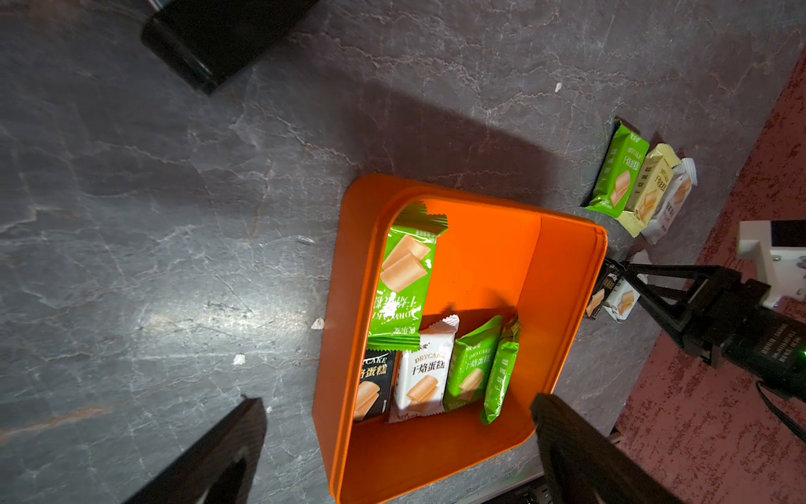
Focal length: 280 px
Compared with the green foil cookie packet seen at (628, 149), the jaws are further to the left in the image.
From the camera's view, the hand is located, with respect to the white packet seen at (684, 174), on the left.
